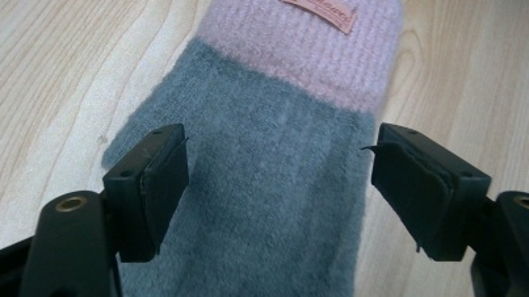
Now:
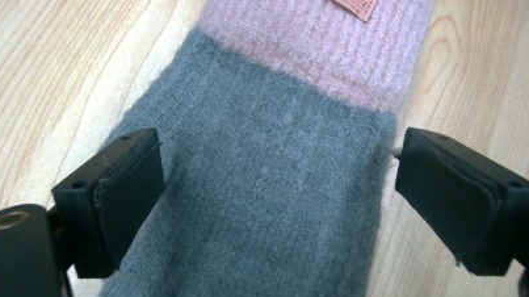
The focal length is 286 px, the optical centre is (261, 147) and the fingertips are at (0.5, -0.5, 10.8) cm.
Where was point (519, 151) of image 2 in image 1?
[472, 149]
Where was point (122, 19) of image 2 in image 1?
[117, 23]
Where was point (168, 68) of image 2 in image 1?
[170, 74]
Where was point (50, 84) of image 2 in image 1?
[47, 82]
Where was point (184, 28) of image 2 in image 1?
[176, 34]
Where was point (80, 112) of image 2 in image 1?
[76, 108]
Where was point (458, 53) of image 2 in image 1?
[421, 62]
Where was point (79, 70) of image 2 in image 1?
[75, 70]
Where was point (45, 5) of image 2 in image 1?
[43, 9]
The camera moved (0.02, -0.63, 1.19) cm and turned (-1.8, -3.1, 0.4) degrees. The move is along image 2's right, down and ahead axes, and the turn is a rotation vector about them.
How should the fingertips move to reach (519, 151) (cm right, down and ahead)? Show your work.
In image 1: (472, 149)
Lens distortion: small
Corrected for the turn = (472, 149) rotated by (1.8, 3.1, -0.4) degrees = (497, 138)
Disparity in x = 497 - 519 = -22 px
Pixels from centre = 497 - 261 = 236 px
Depth = (focal length * move right - pixels from centre * move ahead) / disparity = (286 * 0.02 - 236 * 1.19) / (-22) = (5.72 - 280.84) / (-22) = -275.12 / (-22) = 12.5 cm
Right of the camera = (x - centre x) * depth / focal length = (519 - 261) * 12.5 / 286 = 11.3 cm
Down from the camera = (y - centre y) * depth / focal length = (151 - 147) * 12.5 / 286 = 0.2 cm
From the fingertips = (right, down, depth) - fingertips = (11.3, 0.2, 12.5) - (0.5, -0.5, 10.8) = (10.8, 0.7, 1.7) cm
Would the fingertips close on that exact spot? no
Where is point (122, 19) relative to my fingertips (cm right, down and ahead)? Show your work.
In image 1: (117, 23)
Lens distortion: small
Corrected for the turn = (117, 23) rotated by (1.8, 3.1, -0.4) degrees = (133, 16)
Disparity in x = 133 - 122 = 11 px
Pixels from centre = 133 - 261 = -128 px
Depth = (focal length * move right - pixels from centre * move ahead) / disparity = (286 * 0.02 - (-128) * 1.19) / 11 = (5.72 - (-152.32)) / 11 = 158.04 / 11 = 14.4 cm
Right of the camera = (x - centre x) * depth / focal length = (122 - 261) * 14.4 / 286 = -7.0 cm
Down from the camera = (y - centre y) * depth / focal length = (19 - 147) * 14.4 / 286 = -6.4 cm
From the fingertips = (right, down, depth) - fingertips = (-7.0, -6.4, 14.4) - (0.5, -0.5, 10.8) = (-7.5, -5.9, 3.6) cm
Would the fingertips close on that exact spot? no
